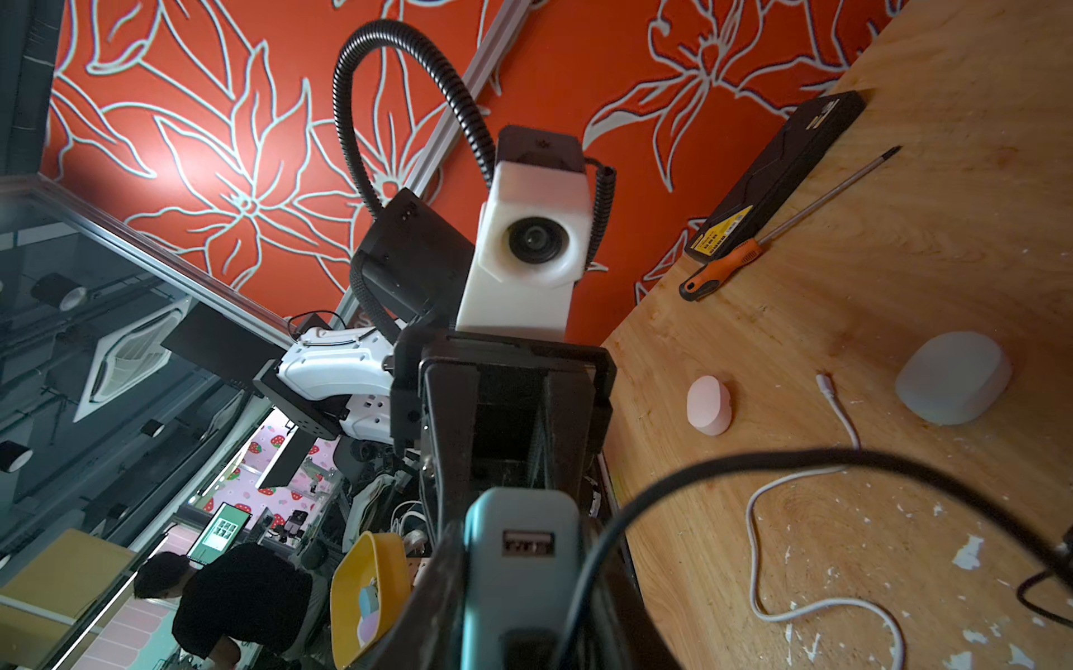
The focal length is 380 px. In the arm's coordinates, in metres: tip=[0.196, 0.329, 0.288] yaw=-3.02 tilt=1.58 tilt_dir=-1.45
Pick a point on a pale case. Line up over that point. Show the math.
Pale case: at (952, 377)
Where the gripper would land: below the image
Error right in the image ≈ 0.138 m
Error up in the image ≈ 0.144 m
Image right, in the arm's axes = (cos(yaw), sin(yaw)) = (cos(-3.02), sin(-3.02)) = (-0.993, -0.121)
Image up, in the arm's axes = (-sin(yaw), cos(yaw)) = (0.121, -0.993)
Move = error right * image right + error up * image up = 0.138 * (-0.993, -0.121) + 0.144 * (0.121, -0.993) = (-0.120, -0.160) m
New position = tip + move = (0.196, 0.329) + (-0.120, -0.160) = (0.076, 0.169) m
Length of the move = sqrt((-0.120)^2 + (-0.160)^2) = 0.200 m
Lined up before the move (within 0.02 m)? 0.200 >= 0.02, so no
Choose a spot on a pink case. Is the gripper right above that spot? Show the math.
Pink case: at (708, 404)
Where the gripper would land: below the image
Error right in the image ≈ 0.000 m
Error up in the image ≈ 0.259 m
Image right, in the arm's axes = (cos(yaw), sin(yaw)) = (cos(-3.02), sin(-3.02)) = (-0.993, -0.121)
Image up, in the arm's axes = (-sin(yaw), cos(yaw)) = (0.121, -0.993)
Move = error right * image right + error up * image up = 0.000 * (-0.993, -0.121) + 0.259 * (0.121, -0.993) = (0.031, -0.257) m
New position = tip + move = (0.196, 0.329) + (0.031, -0.257) = (0.227, 0.072) m
Length of the move = sqrt(0.031^2 + (-0.257)^2) = 0.259 m
Lined up (within 0.02 m)? 0.259 >= 0.02, so no
